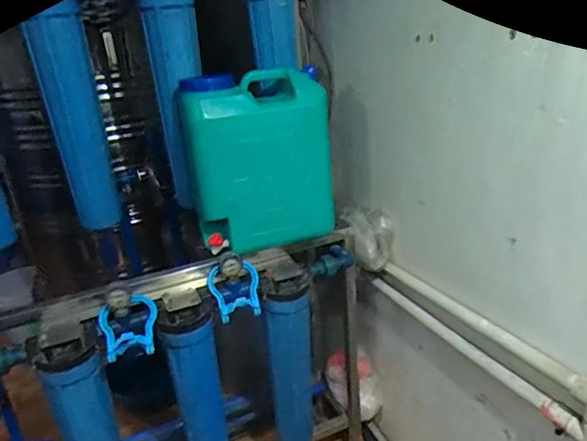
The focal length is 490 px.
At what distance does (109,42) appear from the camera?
183.8 centimetres

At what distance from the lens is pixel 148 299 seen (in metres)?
1.049

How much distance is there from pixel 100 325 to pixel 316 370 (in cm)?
90.4

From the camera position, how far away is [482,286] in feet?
3.239

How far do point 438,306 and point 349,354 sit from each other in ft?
1.154

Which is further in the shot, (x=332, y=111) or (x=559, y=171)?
(x=332, y=111)

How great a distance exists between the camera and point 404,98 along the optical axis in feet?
3.671

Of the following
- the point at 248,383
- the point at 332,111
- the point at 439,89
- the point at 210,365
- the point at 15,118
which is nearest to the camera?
the point at 439,89

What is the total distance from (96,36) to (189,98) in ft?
3.248

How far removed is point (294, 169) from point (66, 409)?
70.6 centimetres

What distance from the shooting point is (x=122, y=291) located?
3.306 feet

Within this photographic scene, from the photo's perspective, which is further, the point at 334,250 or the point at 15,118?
the point at 15,118

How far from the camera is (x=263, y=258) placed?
118.6 centimetres

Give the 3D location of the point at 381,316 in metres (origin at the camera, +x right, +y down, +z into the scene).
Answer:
(0.251, 0.274, 1.395)

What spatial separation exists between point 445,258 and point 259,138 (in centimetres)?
49.3

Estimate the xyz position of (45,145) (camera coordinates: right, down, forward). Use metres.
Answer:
(-1.036, -0.311, 2.041)

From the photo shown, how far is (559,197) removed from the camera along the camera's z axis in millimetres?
795

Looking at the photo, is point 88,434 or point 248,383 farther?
point 248,383

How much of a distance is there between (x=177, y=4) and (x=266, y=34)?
23.6 cm

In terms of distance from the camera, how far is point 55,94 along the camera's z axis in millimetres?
1009

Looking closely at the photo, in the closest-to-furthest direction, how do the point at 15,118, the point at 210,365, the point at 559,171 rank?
1. the point at 559,171
2. the point at 210,365
3. the point at 15,118

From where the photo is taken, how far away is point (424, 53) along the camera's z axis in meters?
1.018

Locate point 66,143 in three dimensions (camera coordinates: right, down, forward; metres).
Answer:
(-0.492, -0.167, 1.057)
